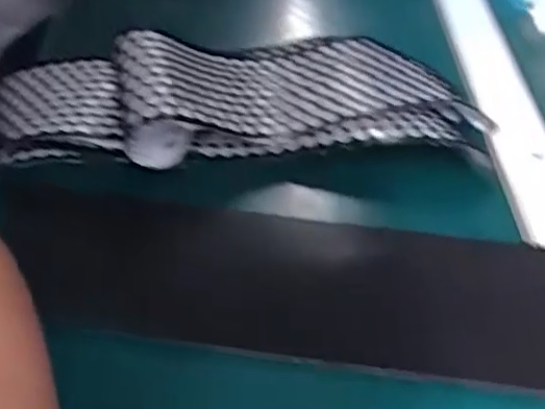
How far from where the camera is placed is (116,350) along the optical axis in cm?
35.3

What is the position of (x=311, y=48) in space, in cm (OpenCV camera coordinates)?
(2.9, -11.9, 50.3)

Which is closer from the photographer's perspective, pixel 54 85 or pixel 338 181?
pixel 338 181

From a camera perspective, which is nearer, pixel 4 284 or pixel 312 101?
pixel 4 284

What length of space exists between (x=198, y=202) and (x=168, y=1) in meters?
0.318

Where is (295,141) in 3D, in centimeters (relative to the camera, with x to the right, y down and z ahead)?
(1.6, -4.3, 44.8)

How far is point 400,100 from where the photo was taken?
0.454 m

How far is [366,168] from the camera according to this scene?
424mm

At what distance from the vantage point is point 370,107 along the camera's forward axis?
0.448m

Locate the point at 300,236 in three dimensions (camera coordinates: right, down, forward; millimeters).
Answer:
(18, 20, 421)

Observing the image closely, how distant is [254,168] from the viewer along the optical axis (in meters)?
0.448

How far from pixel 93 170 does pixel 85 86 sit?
6.8 cm

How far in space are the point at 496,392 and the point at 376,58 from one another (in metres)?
0.245

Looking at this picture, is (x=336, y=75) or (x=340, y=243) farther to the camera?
(x=336, y=75)

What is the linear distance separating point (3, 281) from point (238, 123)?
198 mm

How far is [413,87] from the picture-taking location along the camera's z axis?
1.506 feet

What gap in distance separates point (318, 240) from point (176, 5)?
350 millimetres

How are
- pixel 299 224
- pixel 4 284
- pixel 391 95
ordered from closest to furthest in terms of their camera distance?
pixel 4 284, pixel 299 224, pixel 391 95

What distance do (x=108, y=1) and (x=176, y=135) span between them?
34.7 centimetres

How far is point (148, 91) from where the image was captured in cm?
42.3

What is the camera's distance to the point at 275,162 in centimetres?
44.4

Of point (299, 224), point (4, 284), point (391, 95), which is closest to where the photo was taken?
point (4, 284)

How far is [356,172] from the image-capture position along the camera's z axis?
42.6cm
